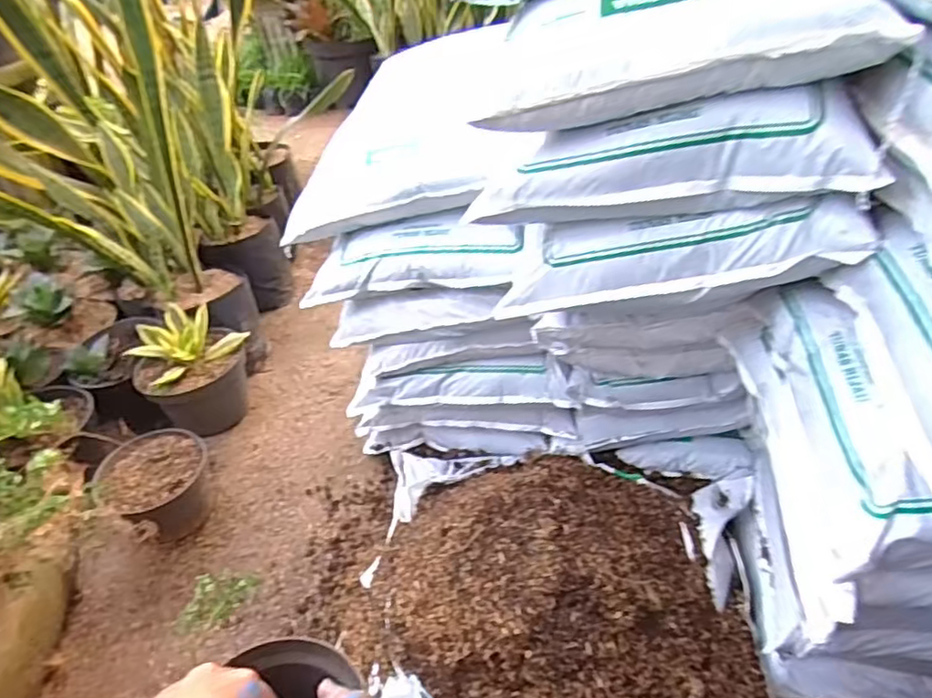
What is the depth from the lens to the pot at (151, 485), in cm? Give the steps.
Opposite edges: (90, 486), (210, 487)
True size across the line of sight ~ 18.1 cm
Size in the image = sqrt((210 - 90)**2 + (487 - 486)**2) = 120 px
Focal length ~ 620 px
Depth = focal length * true size / size in the image = 620 * 18.1 / 120 = 93.5 cm
